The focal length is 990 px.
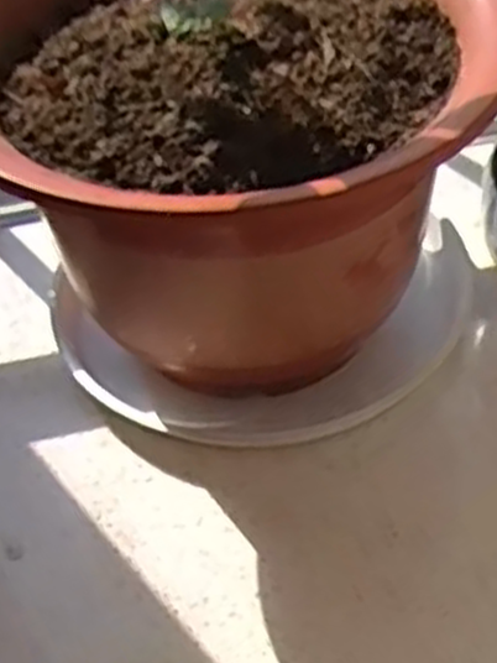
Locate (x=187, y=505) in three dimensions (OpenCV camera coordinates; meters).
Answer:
(-0.036, 0.105, 0.601)

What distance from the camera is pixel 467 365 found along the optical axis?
0.642m

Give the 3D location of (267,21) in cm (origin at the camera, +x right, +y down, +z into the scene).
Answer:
(1.2, -17.4, 56.4)

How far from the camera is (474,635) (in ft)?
1.713

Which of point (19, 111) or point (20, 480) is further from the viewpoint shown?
point (20, 480)

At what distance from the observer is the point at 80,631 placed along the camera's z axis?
0.559 meters

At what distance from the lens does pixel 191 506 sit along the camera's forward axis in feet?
1.972

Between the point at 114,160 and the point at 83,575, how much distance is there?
0.237 metres

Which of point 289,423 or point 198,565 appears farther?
point 289,423

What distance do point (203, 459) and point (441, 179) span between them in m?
0.279

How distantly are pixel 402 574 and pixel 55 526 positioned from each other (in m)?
0.208

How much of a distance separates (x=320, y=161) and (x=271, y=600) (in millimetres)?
244

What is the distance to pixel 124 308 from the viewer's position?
0.593 meters

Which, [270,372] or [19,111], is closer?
[19,111]

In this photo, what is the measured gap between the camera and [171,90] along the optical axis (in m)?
0.539

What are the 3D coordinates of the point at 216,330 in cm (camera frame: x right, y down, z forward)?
(-1.7, 0.0, 57.1)

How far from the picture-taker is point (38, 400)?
0.675 m

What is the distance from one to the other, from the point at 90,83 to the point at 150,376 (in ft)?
0.648

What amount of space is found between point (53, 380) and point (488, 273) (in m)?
0.314

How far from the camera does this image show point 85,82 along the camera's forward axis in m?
0.550

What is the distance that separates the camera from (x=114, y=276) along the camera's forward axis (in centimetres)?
56.6
